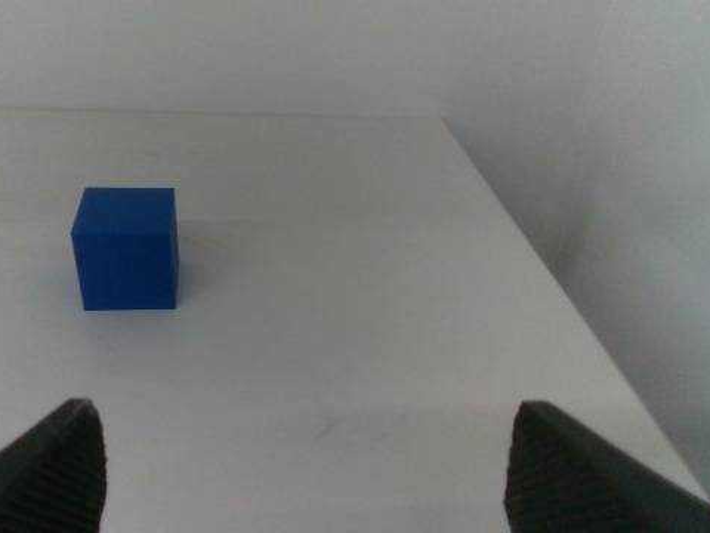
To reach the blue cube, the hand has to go left.
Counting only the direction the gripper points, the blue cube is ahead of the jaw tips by 0.248 m.
